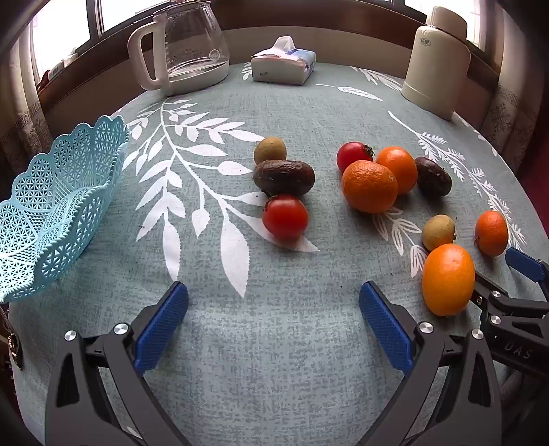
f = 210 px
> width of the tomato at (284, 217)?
I'd put it at 2.6cm.
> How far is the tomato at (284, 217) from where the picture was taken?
It's 11.8cm away.
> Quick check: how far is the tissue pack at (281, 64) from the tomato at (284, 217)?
~29.9cm
